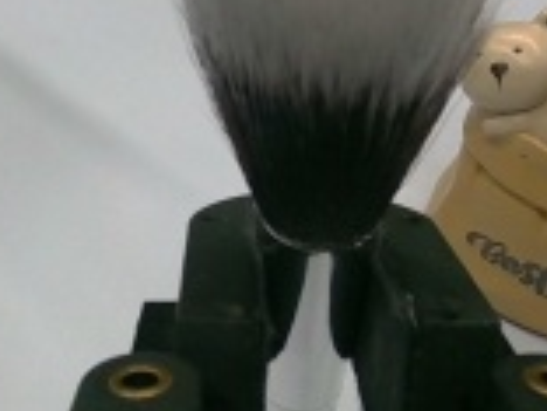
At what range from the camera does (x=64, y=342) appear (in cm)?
26.0

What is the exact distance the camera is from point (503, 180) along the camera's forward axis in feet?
0.748

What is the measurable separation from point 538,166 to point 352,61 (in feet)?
0.555

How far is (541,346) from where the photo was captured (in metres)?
0.259

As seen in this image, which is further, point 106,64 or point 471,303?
point 106,64

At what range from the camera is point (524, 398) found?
0.216ft

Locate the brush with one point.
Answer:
[324,96]

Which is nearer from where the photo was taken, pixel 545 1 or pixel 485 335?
pixel 485 335

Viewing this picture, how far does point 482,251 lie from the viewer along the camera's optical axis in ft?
0.818

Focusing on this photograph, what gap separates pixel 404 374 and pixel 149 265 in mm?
219

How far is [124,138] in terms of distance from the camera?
0.334 meters

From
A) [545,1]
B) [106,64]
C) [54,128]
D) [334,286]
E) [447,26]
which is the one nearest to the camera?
[447,26]

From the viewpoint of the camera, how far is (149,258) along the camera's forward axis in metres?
0.287

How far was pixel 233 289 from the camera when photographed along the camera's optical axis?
78 mm

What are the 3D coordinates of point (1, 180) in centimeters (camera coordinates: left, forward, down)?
(11.4, 31.5, -1.0)

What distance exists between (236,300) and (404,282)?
0.69 inches

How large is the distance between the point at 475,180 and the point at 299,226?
17.4cm

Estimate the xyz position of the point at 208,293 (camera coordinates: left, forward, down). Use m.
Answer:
(0.007, 0.077, 0.009)

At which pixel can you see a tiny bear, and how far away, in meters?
(517, 68), 0.206 meters
